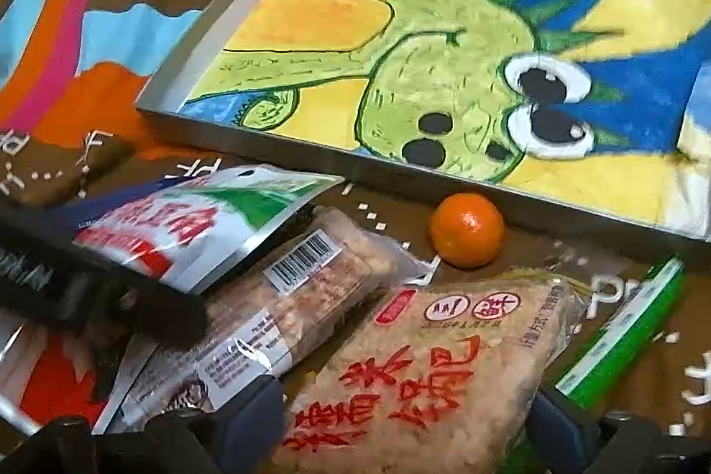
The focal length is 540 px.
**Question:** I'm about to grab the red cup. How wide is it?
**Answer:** I don't see any red cup in this image.

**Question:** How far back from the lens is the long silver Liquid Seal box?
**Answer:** I can't answer that: there isn't a long silver Liquid Seal box in the photo.

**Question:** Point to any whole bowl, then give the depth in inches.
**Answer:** The camera can't see the whole bowl from here.

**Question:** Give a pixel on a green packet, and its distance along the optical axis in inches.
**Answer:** (622, 334), 7.8 in

